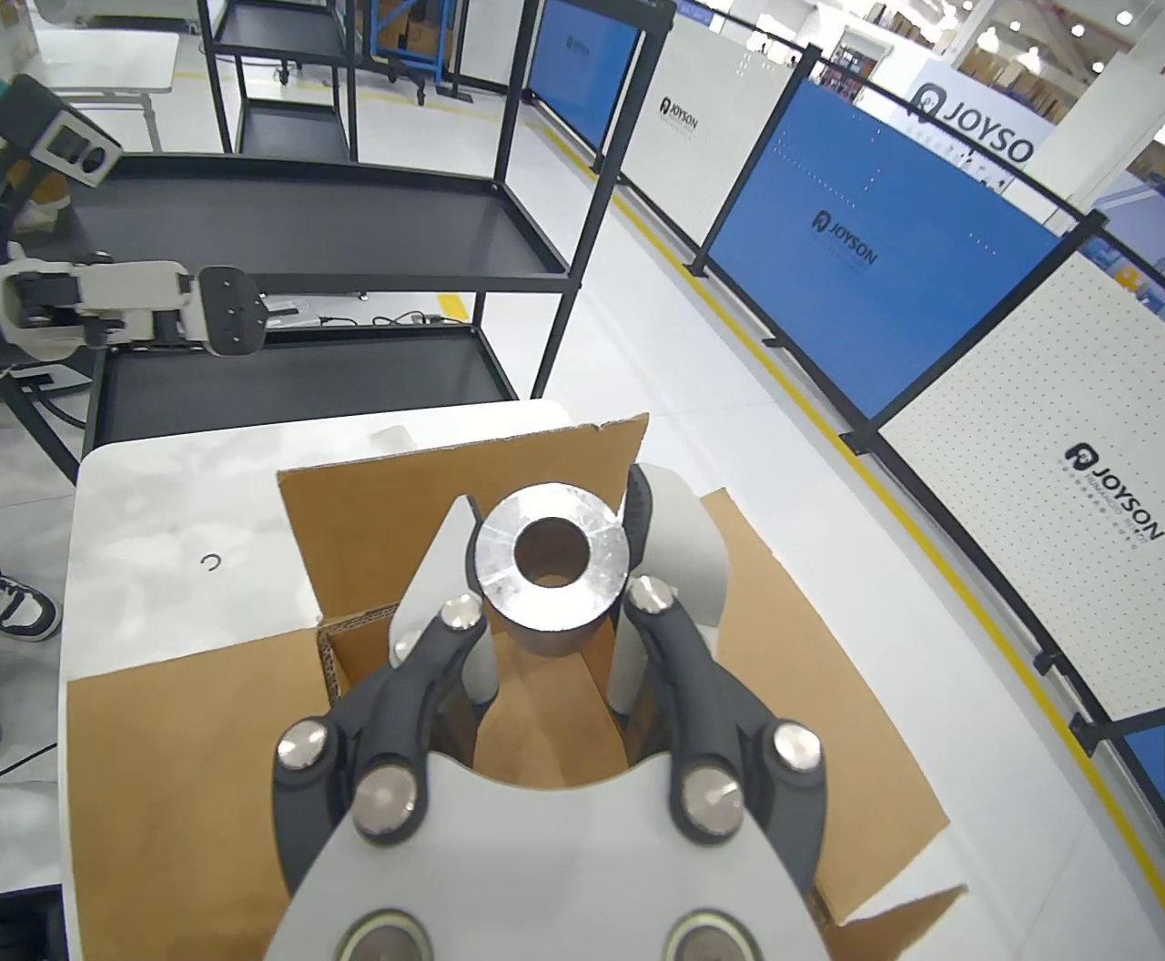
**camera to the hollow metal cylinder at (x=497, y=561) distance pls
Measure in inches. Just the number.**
4.1

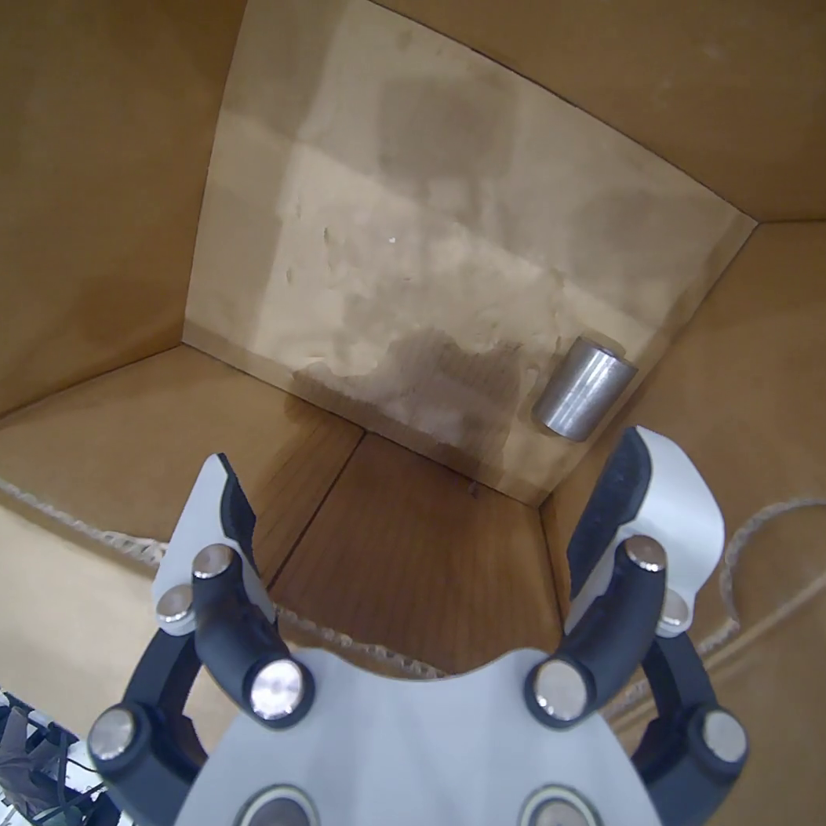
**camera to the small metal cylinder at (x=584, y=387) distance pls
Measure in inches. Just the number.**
8.8

